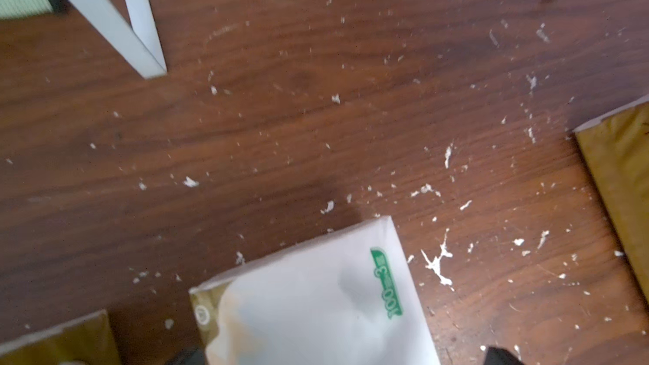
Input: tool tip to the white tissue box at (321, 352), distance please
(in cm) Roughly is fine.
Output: It's 1 centimetre.
